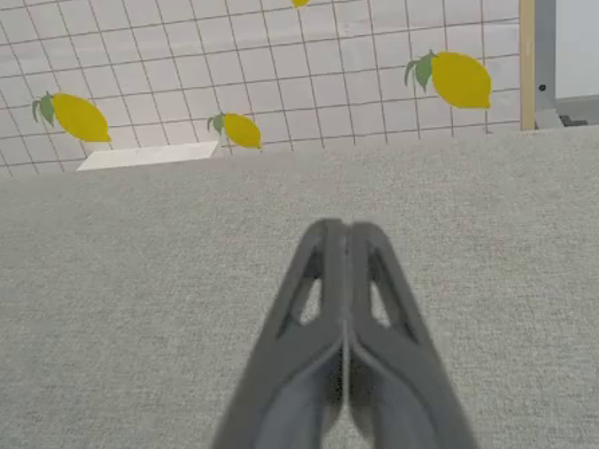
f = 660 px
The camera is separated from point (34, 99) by ninety-five centimetres.
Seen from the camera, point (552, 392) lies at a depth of twenty-four centimetres.
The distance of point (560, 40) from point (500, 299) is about seventy-five centimetres.
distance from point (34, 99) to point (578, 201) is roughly eighty-two centimetres
